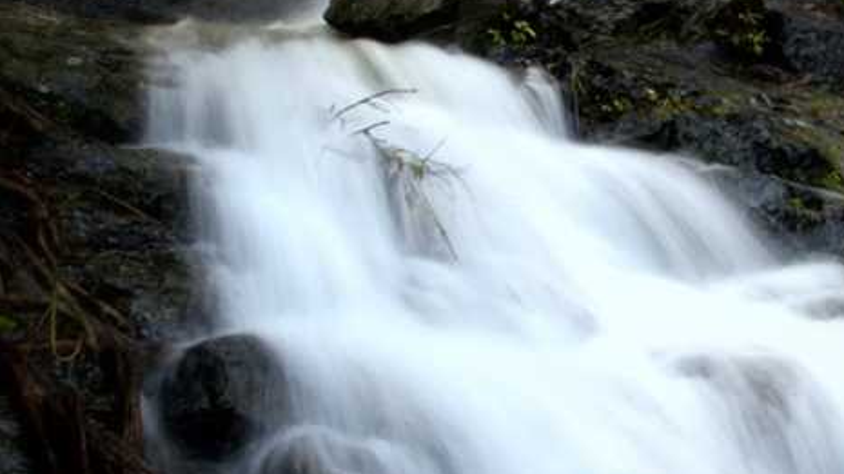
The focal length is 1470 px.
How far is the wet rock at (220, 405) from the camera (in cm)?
356.8
